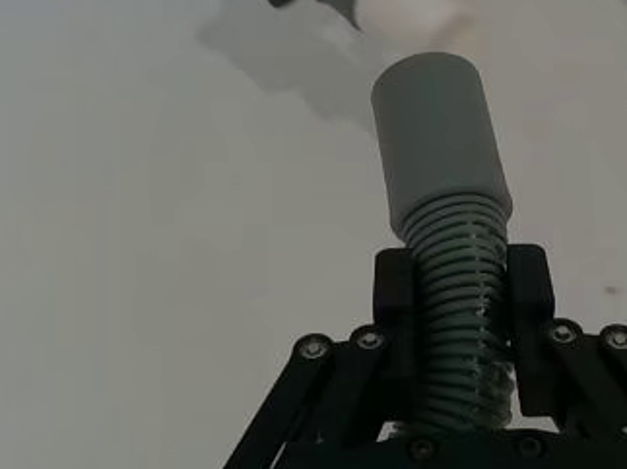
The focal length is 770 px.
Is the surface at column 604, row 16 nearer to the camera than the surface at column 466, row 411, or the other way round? surface at column 466, row 411
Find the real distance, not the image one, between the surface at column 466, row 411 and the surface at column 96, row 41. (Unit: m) 0.290
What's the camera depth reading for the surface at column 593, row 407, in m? 0.129
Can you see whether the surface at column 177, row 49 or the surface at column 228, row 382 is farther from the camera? surface at column 177, row 49
